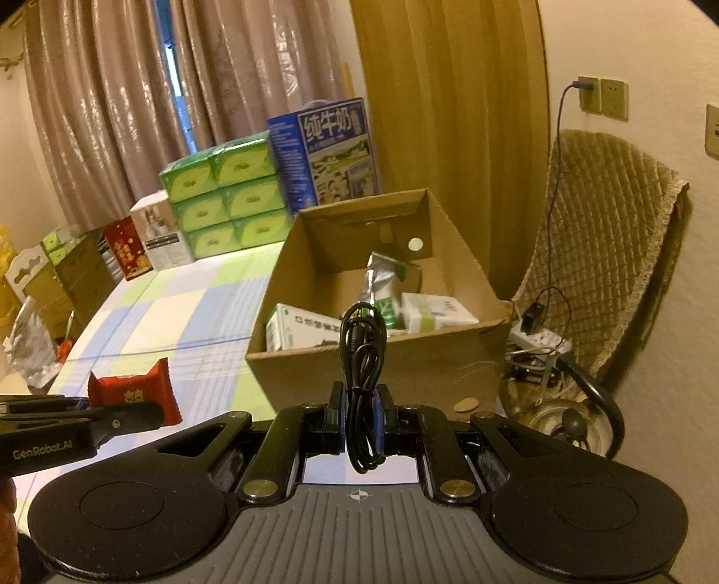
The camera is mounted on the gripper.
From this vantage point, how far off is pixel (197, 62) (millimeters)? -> I'd say 1142 millimeters.
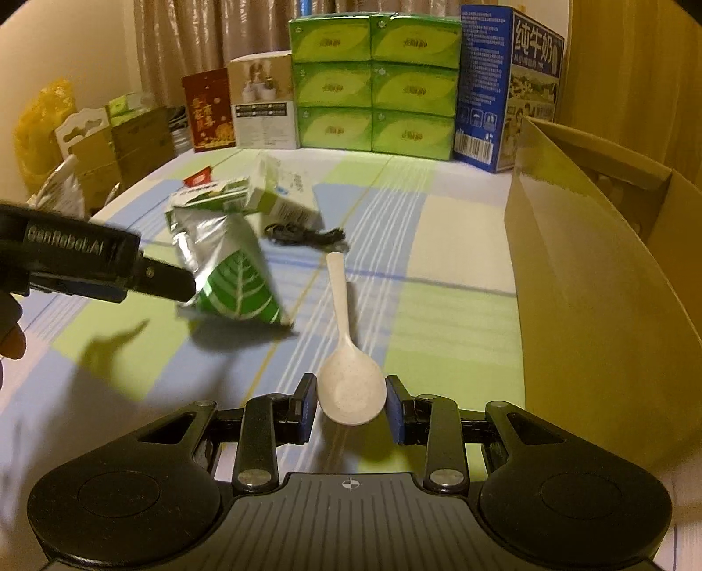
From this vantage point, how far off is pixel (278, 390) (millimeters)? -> I'd say 193 millimeters.
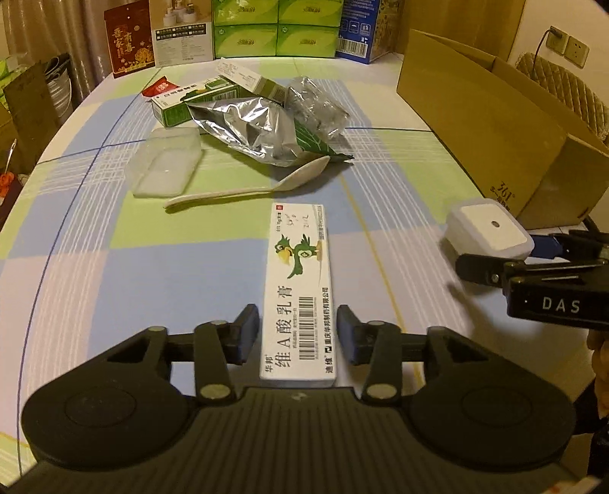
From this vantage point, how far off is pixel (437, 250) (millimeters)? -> I'd say 218 millimeters.
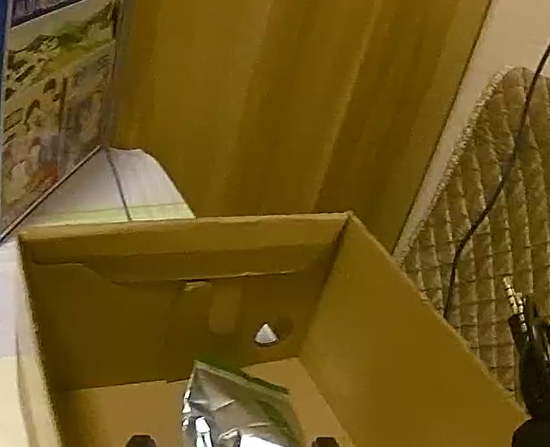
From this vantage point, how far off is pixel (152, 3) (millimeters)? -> I'd say 603 millimeters.
